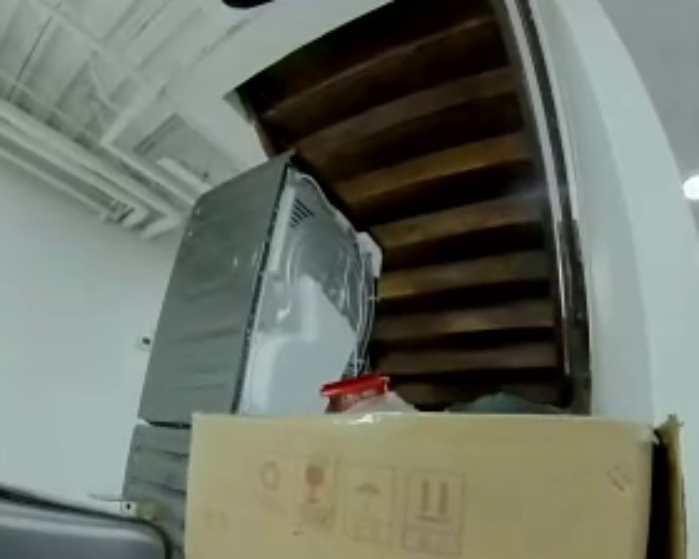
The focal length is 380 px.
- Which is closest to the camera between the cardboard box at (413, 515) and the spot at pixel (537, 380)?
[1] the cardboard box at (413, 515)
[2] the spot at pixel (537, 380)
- 1
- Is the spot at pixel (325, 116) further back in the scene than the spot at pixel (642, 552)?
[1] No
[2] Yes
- 2
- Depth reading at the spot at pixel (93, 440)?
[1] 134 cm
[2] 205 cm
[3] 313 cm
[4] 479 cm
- 2
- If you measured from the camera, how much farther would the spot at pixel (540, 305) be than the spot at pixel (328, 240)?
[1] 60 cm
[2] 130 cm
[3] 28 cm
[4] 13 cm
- 1
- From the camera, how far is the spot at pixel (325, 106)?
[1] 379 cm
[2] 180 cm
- 2
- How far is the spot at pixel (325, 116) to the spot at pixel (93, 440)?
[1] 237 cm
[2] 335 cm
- 1
